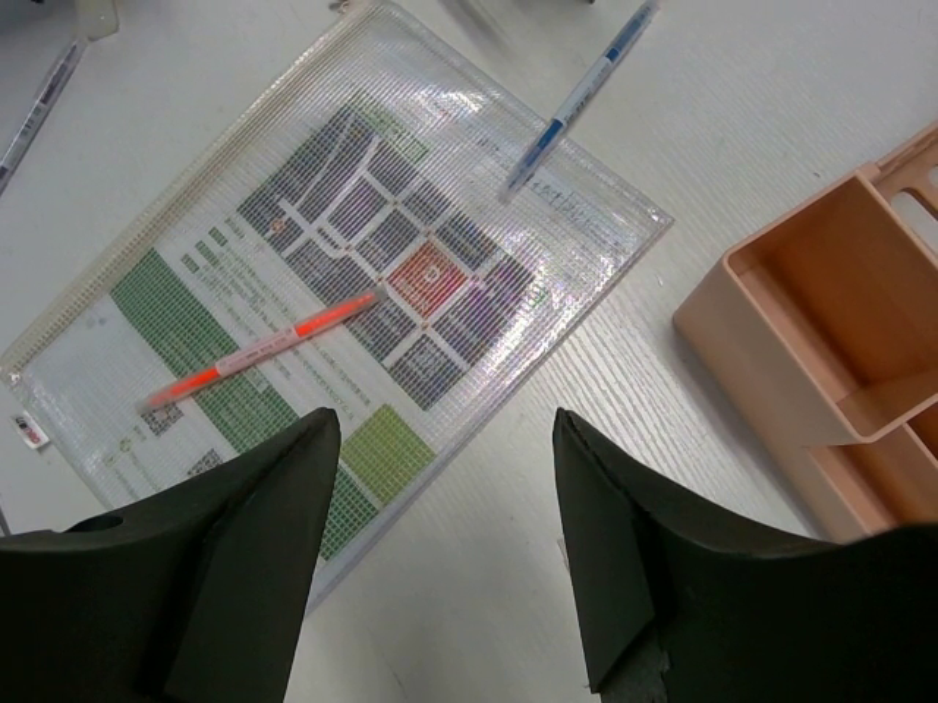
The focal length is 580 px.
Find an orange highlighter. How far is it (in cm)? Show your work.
Position in the image: (287, 337)
Edges: (137, 409), (384, 292)
Size in pixels = √((384 − 137)² + (409 − 292)²) = 273 px
Actual size ≈ 15.5 cm
Depth = focal length × actual size ÷ size in pixels = 580 × 15.5 ÷ 273 = 32.9 cm
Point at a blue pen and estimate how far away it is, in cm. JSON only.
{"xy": [623, 43], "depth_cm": 33.0}
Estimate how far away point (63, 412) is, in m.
0.330
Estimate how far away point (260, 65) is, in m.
0.360
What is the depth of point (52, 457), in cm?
32.7
